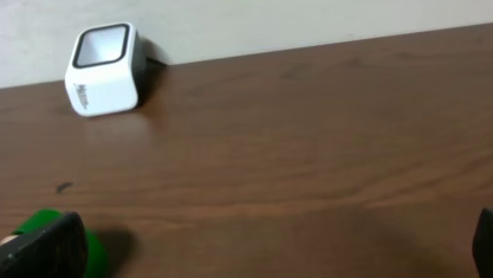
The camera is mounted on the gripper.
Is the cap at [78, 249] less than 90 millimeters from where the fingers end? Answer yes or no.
yes
